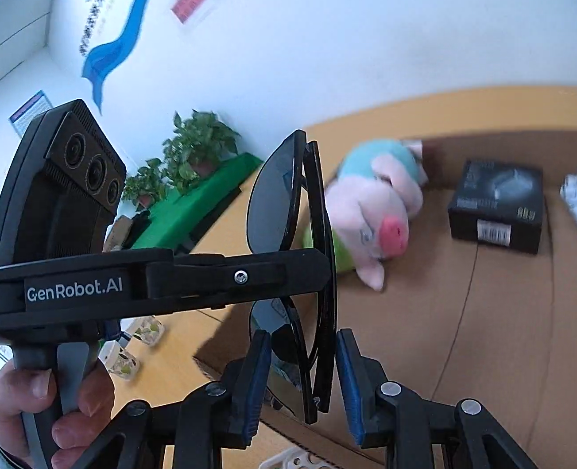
Input: What depth would a depth sensor at the camera report for the spot at 427,350?
Output: Somewhere near 20.0 cm.
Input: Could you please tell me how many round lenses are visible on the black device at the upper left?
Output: Three lenses
Input: What is the depth value of the box at 523,334?
Output: Maybe 15.2 cm.
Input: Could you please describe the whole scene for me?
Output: A black hand-held gripper is in front of a large open brown box, with a pair of dark-lensed glasses at its jaws. Inside the box are a pink plush pig and a smaller black box. Green leafy plants and a pale wall are visible in the background.
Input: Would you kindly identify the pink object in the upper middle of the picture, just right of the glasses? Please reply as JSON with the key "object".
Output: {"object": "plush pig toy"}
Input: If I drew a straight line from the box at 523,334 to the spot at 427,350, how long would it be?
Output: Roughly 9.1 cm.
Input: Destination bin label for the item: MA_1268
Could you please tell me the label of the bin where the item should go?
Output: The item should go to the bin labelled MA_1268.
